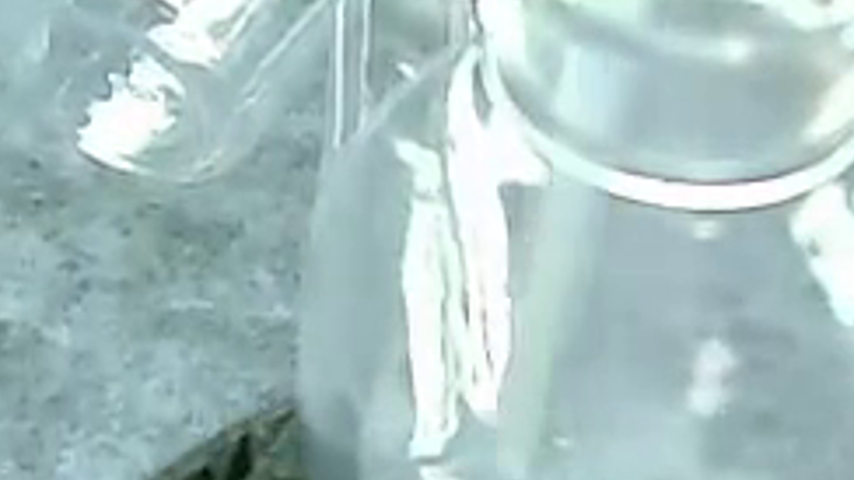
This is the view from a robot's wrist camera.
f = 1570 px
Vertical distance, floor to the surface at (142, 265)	0.0 inches.
